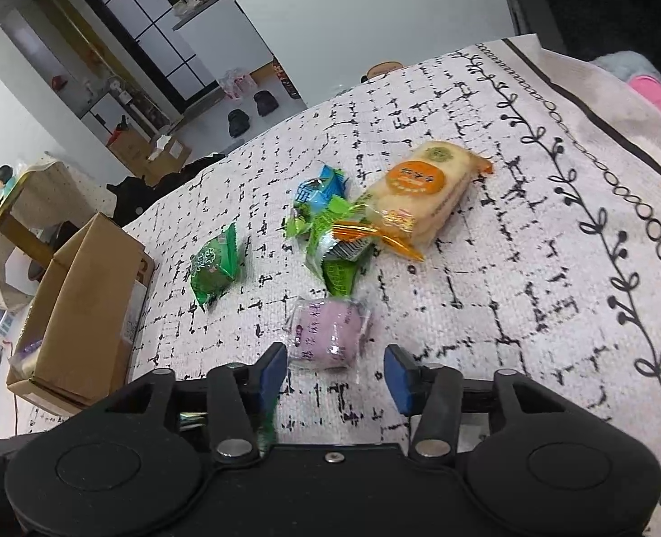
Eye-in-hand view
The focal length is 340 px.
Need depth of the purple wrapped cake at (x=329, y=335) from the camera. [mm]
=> around 177 millimetres
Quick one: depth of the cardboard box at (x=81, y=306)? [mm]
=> around 259 millimetres
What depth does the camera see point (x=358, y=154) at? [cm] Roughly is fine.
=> around 24 centimetres
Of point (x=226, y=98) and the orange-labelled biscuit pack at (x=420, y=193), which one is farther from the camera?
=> point (x=226, y=98)
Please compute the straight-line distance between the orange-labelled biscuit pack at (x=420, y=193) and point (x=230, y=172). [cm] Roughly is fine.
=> around 28 centimetres
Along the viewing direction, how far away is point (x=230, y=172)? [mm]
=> around 383 millimetres
